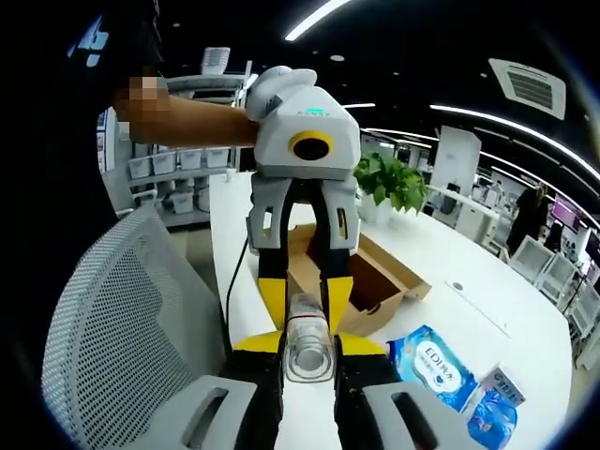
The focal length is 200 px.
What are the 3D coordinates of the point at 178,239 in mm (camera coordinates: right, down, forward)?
(-1462, -13, 1886)

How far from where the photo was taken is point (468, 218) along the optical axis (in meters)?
2.327

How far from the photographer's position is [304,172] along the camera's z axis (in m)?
0.145

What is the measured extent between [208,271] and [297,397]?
1566 mm

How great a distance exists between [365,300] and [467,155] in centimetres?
578.4

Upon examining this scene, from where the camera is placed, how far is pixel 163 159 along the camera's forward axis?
1589 millimetres

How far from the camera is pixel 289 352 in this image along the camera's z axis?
3.62 inches

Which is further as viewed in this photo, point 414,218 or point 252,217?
point 414,218

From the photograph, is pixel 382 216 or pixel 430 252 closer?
pixel 430 252

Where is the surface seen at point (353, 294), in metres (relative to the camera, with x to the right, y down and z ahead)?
(0.095, 0.114, 0.400)

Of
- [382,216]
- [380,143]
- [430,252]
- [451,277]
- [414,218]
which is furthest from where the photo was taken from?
[380,143]

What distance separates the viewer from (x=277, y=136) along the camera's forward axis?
10.9 centimetres

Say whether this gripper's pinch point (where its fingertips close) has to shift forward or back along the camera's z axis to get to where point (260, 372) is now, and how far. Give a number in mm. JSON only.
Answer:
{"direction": "back", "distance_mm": 64}

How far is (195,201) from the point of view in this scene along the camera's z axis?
2245 millimetres

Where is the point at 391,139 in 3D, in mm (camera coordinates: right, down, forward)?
(2634, -3240, 5353)

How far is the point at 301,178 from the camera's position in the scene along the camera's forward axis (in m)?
0.163

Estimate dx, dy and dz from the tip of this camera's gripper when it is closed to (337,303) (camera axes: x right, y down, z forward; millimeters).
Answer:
(10, -8, 17)

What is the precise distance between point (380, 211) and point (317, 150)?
28.27 inches

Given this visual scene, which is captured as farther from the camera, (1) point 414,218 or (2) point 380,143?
(2) point 380,143

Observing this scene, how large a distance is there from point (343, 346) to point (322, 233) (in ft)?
0.301

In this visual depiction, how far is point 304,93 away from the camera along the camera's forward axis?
0.349 ft

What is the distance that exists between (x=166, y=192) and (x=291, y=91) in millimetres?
2778

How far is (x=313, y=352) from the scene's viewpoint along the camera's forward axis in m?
0.089

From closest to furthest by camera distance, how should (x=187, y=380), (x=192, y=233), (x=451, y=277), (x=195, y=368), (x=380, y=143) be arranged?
(x=187, y=380) → (x=195, y=368) → (x=451, y=277) → (x=192, y=233) → (x=380, y=143)

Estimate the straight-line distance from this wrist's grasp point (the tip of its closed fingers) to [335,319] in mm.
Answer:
18

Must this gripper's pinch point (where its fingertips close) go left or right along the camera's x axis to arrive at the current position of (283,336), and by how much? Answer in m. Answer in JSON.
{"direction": "left", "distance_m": 0.026}

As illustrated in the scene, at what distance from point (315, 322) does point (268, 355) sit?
0.048 metres
